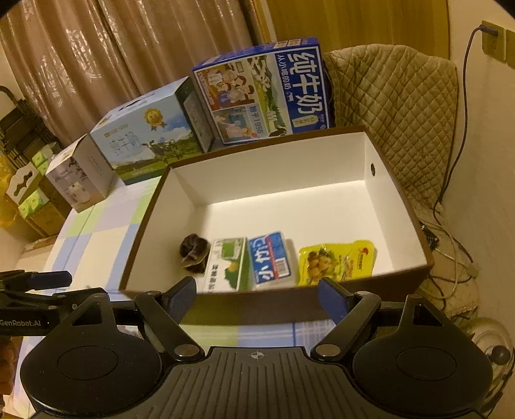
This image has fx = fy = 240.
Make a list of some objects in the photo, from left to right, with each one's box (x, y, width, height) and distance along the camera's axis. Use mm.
blue milk carton box: [90, 77, 124, 107], 486 mm
open brown white box: [119, 127, 315, 197], 419 mm
dark brown hair scrunchie: [179, 233, 31, 40], 363 mm
blue milk carton box: [193, 38, 135, 107], 459 mm
green white small box: [204, 237, 46, 56], 334 mm
blue white small box: [248, 232, 44, 53], 331 mm
yellow food packet: [297, 240, 78, 46], 314 mm
beige quilted chair cover: [324, 44, 134, 164], 476 mm

